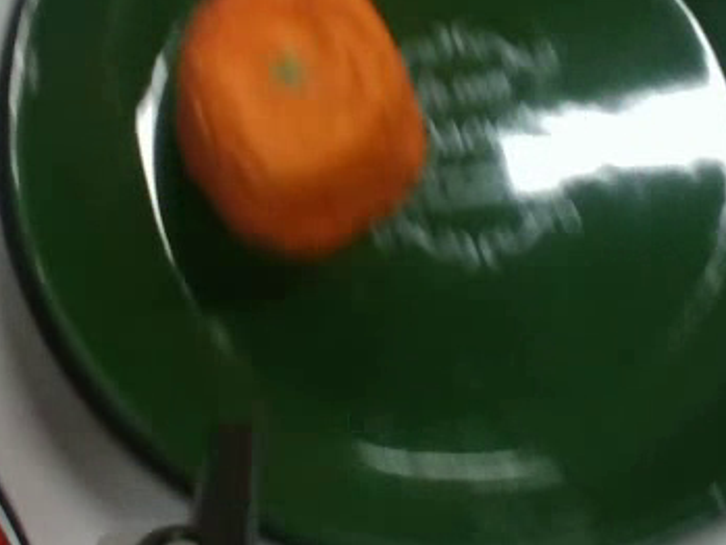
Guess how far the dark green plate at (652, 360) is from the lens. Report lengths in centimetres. 31.6
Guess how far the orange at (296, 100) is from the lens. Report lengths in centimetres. 28.4
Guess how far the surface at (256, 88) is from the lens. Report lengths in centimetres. 28.4
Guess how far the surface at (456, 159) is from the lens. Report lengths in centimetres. 32.8
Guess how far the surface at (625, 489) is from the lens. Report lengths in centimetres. 30.0
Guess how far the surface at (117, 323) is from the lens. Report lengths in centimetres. 29.6
